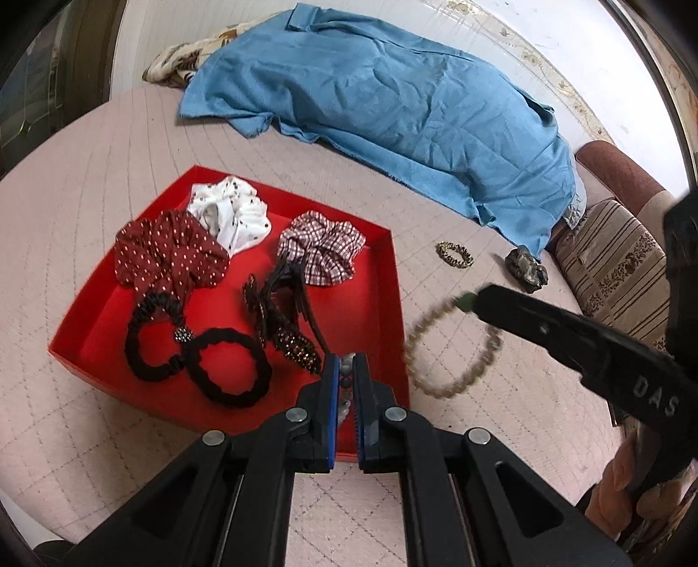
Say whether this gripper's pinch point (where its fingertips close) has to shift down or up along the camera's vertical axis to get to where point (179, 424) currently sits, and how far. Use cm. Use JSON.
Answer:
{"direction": "down", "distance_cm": 4.3}

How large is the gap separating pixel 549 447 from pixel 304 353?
1.086 feet

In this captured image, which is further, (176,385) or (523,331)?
(176,385)

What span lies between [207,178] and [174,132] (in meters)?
0.218

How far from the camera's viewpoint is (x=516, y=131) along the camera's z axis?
444 millimetres

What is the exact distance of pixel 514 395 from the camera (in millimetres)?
259

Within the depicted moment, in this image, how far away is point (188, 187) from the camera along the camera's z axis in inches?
9.28

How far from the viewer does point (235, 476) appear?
0.061 metres

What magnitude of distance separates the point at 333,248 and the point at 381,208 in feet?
0.621

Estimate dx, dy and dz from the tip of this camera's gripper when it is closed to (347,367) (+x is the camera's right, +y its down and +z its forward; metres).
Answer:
(0.001, -0.001, -0.011)

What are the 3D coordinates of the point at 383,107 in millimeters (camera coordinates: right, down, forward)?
(71, -361, 429)

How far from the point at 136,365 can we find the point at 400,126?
55.6 centimetres

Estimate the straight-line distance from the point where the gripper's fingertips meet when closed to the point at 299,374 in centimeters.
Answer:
6.5

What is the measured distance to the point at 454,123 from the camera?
1.455 ft

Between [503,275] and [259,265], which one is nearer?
[259,265]

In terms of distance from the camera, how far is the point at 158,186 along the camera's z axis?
0.784ft

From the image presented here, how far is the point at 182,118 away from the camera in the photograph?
353 mm

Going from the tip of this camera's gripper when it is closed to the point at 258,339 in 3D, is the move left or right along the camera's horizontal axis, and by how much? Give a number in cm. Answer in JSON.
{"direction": "left", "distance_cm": 6.3}

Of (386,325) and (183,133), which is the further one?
(183,133)

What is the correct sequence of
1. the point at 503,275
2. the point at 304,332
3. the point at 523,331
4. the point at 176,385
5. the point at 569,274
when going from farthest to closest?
the point at 569,274 → the point at 503,275 → the point at 304,332 → the point at 176,385 → the point at 523,331

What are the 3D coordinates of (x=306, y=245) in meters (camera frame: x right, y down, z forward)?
(-0.036, -0.041, 0.232)

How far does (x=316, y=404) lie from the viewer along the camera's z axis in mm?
86

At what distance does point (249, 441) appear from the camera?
7.0 cm

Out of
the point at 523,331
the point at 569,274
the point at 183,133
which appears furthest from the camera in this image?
the point at 569,274

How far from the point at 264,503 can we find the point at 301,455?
0.075 ft

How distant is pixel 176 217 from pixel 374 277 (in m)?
0.196

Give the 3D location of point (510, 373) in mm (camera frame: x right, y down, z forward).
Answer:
(205, 102, 281)
